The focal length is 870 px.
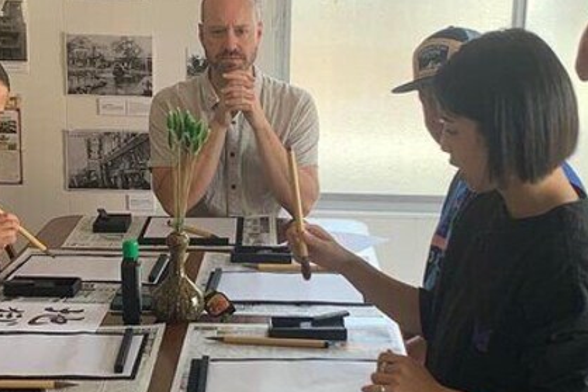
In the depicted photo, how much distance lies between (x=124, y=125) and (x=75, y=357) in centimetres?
179

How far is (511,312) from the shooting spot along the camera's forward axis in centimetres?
126

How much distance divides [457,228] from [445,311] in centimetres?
15

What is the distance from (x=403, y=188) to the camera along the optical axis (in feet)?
10.8

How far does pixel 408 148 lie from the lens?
129 inches

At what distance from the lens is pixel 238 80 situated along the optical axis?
7.41ft

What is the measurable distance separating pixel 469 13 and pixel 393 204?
749 mm

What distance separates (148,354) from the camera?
1.39m

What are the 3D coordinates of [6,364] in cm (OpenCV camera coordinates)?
(-44, 26, 133)

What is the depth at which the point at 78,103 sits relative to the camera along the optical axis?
304 centimetres

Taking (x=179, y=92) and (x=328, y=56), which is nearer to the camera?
(x=179, y=92)

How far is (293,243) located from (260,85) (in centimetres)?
92

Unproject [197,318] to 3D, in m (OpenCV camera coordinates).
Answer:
(-0.17, 0.22, 1.55)

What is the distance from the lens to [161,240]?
208 centimetres

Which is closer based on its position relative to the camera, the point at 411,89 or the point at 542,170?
the point at 542,170

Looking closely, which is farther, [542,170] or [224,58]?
[224,58]

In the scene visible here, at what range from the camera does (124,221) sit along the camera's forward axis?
2.24 meters

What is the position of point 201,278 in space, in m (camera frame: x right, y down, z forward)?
(-0.19, 0.17, 1.78)

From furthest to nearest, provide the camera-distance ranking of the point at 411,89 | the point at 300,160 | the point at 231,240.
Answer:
the point at 300,160
the point at 231,240
the point at 411,89

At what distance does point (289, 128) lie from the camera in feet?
8.14

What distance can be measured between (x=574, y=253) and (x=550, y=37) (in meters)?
2.13

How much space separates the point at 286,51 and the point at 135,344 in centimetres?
189

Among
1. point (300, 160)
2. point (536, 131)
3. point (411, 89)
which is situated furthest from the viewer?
point (300, 160)
